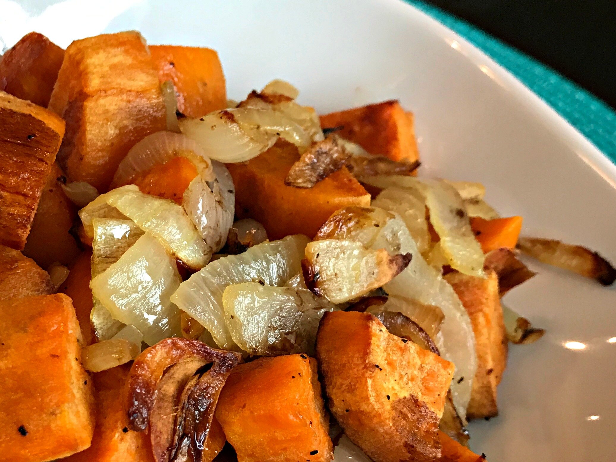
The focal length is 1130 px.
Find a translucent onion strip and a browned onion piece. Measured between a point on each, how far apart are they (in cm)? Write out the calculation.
Translucent onion strip: pixel (236, 273), depth: about 20.5 cm
Browned onion piece: pixel (177, 398), depth: about 19.0 cm
Difference in the image plane: about 2.5 cm
Depth difference = 20.5 - 19.0 = 1.5 cm
Total distance = sqrt(difference in the image plane^2 + depth difference^2) = sqrt(2.5^2 + 1.5^2) = 2.9 cm
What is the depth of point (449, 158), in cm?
27.1
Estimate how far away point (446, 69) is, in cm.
27.2
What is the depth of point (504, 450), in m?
0.225
